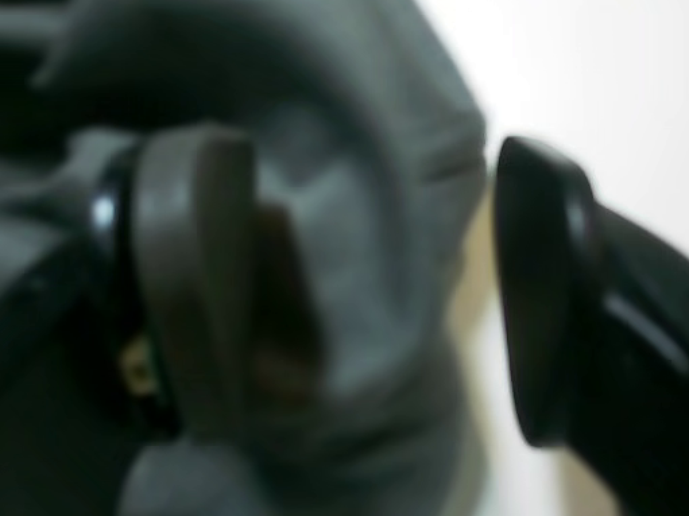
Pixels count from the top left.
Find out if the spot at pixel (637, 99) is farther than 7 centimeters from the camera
yes

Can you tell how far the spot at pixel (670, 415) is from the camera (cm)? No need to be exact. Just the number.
7

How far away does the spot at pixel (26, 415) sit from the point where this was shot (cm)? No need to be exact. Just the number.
7

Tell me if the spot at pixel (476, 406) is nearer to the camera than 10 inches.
yes

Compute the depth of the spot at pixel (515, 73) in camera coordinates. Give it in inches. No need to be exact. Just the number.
7

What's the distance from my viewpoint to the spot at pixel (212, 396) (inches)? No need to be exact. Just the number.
4

